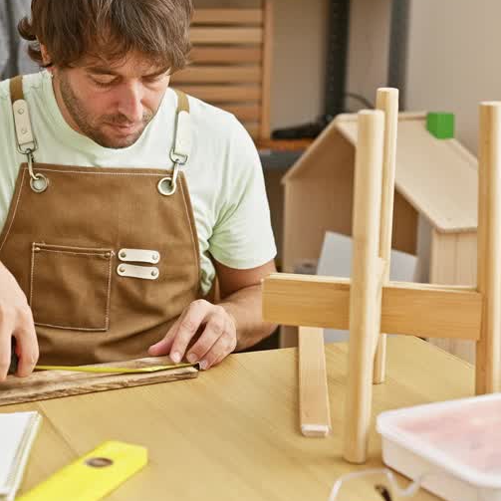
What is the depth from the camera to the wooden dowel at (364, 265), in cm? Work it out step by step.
Opposite edges: (373, 109), (357, 463)
Actual size across the view: about 37.0 cm
Size in pixels = sqrt((373 - 357)^2 + (463 - 109)^2) = 354 px
Focal length: about 1100 px
Depth = focal length * actual size / size in pixels = 1100 * 37.0 / 354 = 115.0 cm
